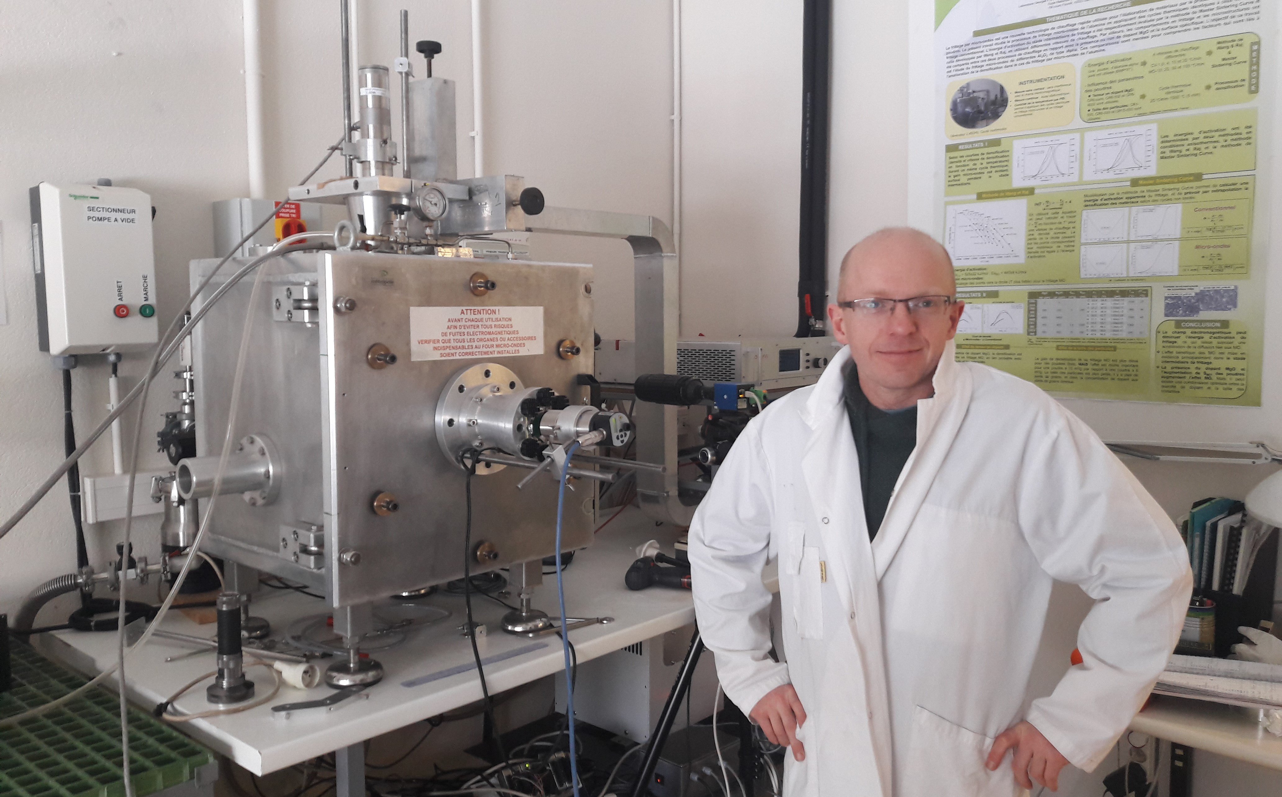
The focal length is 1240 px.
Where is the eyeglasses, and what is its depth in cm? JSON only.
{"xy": [889, 306], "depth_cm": 150.6}
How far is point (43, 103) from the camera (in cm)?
168.6
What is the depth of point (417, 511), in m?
1.468
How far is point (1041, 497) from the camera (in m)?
1.447
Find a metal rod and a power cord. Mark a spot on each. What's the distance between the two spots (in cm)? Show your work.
Metal rod: at (405, 94), depth: about 160.6 cm
Power cord: at (564, 615), depth: about 152.2 cm
Offset across the image: about 69.3 cm
Depth offset = 160.6 - 152.2 = 8.4 cm
Straight-line distance = sqrt(offset across the image^2 + depth offset^2) = sqrt(69.3^2 + 8.4^2) = 69.8 cm
